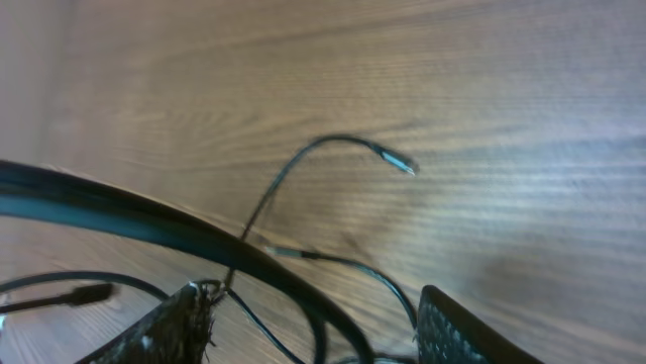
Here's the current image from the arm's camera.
Estimate the depth separation of the surface at (x=288, y=169) relative to the surface at (x=405, y=195). (Unit: cm) 7.0
Tell me if the surface at (x=69, y=59) is farther away than the surface at (x=241, y=348). yes
What's the depth of the surface at (x=618, y=57) in this frame? (Unit: cm) 19.8
Work out how far the surface at (x=103, y=311) is from the camera's viewpoint. (Unit: cm) 48.7
Guess how far the surface at (x=462, y=39) is from the lens. (Unit: cm) 25.2
If you stretched a string from the surface at (x=618, y=57) straight to the surface at (x=405, y=195), how long would it be? (Unit: cm) 15.6
Tell me how far it is between the surface at (x=69, y=59) and the surface at (x=103, y=311). (Unit: cm) 57.4
